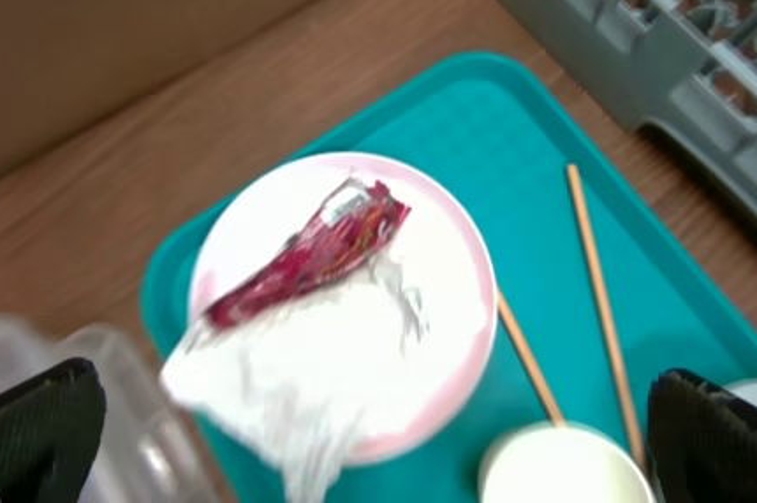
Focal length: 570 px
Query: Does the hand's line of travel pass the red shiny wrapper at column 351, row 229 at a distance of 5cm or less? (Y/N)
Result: N.
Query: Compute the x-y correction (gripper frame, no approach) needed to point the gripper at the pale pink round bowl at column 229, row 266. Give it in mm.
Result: Left by 93mm, down by 130mm.
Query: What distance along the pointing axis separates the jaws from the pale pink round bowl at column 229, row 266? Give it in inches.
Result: 9.0in.
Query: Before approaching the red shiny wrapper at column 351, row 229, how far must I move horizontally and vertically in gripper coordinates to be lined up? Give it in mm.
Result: Left by 16mm, down by 105mm.
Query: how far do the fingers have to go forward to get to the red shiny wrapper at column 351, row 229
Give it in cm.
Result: 23.3cm.
